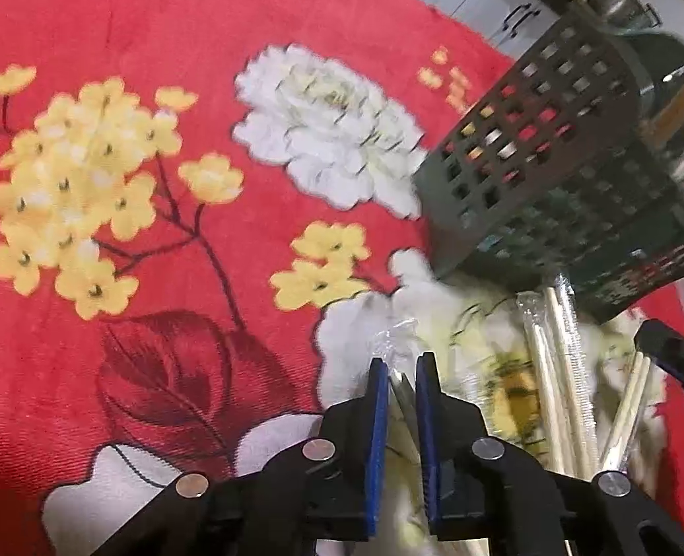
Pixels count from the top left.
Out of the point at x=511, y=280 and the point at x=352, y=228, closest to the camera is the point at x=352, y=228.
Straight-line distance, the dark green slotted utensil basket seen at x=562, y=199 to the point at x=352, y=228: 3 in.
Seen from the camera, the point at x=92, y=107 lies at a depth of 5 in.
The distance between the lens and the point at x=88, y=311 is 4 in.
